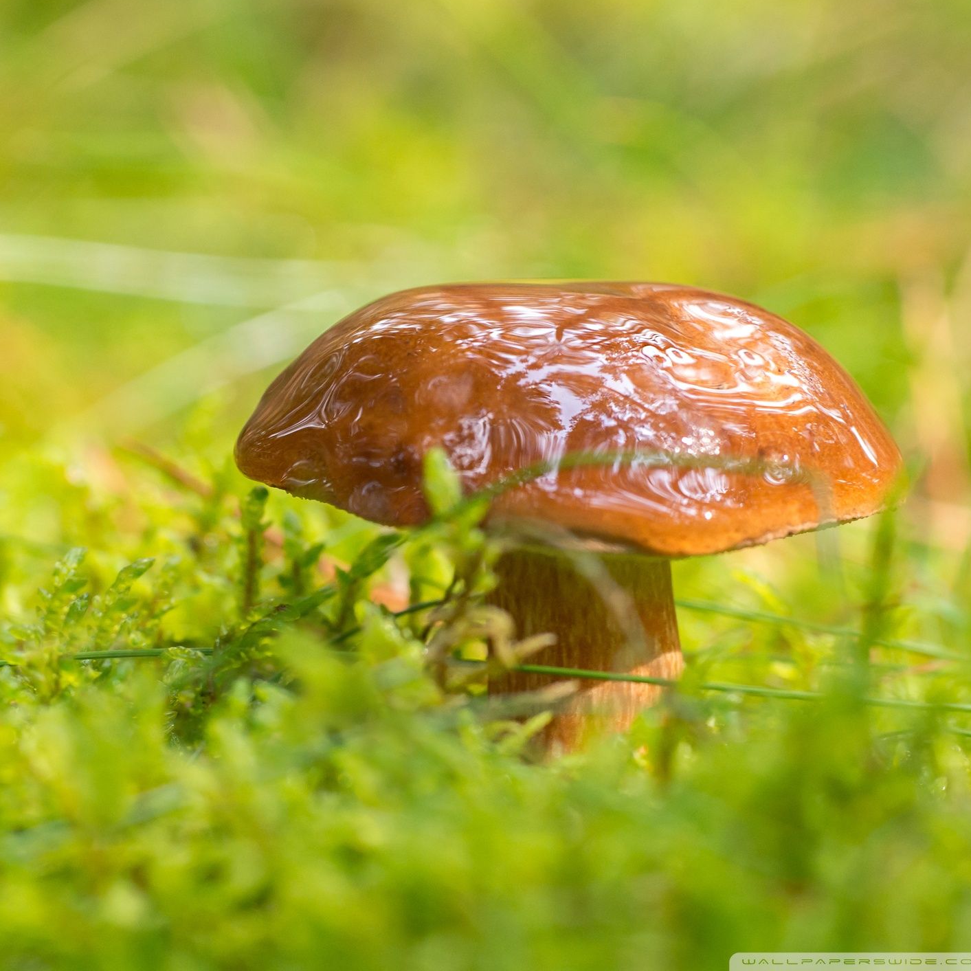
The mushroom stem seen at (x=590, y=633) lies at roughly 13.2 centimetres from the camera.
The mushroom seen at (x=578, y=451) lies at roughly 11.1 centimetres from the camera.
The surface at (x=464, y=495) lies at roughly 11.1 centimetres from the camera.
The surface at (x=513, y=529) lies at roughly 11.1 centimetres from the camera.
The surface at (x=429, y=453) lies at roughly 11.1 centimetres from the camera.
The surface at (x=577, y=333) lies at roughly 11.7 centimetres from the camera.
